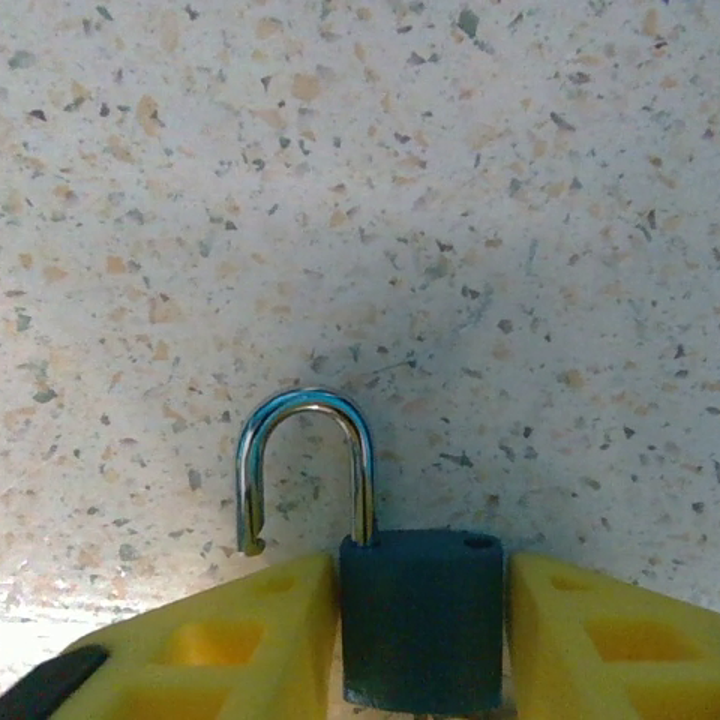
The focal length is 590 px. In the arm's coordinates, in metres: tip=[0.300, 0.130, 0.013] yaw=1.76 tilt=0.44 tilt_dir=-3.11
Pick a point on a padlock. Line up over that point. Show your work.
Padlock: pixel (420, 591)
Going straight down, the gripper lands at: (420, 584)
Error right in the image ≈ -0.002 m
Error up in the image ≈ 0.002 m
Image right, in the arm's axes = (cos(yaw), sin(yaw)) = (cos(1.76), sin(1.76)) = (-0.188, 0.982)
Image up, in the arm's axes = (-sin(yaw), cos(yaw)) = (-0.982, -0.188)
Move = error right × image right + error up × image up = -0.002 × (-0.188, 0.982) + 0.002 × (-0.982, -0.188) = (-0.002, -0.002) m
New position = tip + move = (0.300, 0.130) + (-0.002, -0.002) = (0.298, 0.128) m
Distance to move = √((-0.002)² + (-0.002)²) = 0.003 m
Lined up before the move (within 0.02 m)? 0.003 < 0.02, so yes
